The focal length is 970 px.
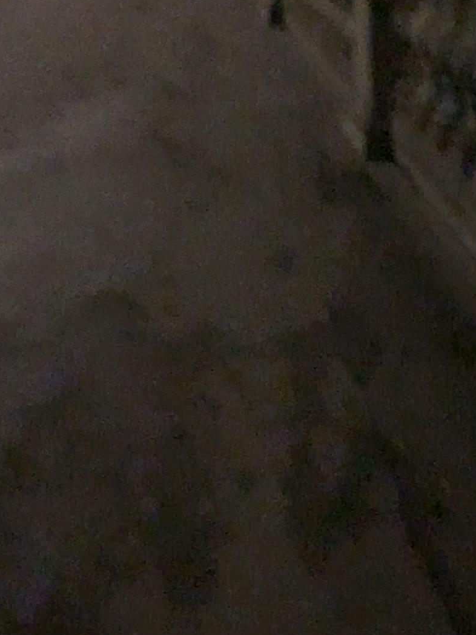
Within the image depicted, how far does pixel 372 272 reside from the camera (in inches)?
114

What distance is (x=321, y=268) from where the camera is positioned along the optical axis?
2951mm

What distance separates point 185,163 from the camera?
3976mm

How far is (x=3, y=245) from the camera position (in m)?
3.35

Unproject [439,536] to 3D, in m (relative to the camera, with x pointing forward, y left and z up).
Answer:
(1.87, -0.38, -0.41)

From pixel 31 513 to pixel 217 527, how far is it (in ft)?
1.28

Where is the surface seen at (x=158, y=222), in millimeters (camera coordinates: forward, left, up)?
(3418, 281, 333)

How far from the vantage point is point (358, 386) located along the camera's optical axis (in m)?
2.35

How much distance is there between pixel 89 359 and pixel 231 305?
45 centimetres

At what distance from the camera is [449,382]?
233cm

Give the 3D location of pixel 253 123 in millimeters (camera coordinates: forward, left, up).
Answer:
(4400, -72, 889)

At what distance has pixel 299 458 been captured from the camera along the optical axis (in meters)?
2.12

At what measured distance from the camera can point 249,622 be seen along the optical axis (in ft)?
5.65

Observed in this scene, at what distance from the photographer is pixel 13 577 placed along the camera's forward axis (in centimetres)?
187
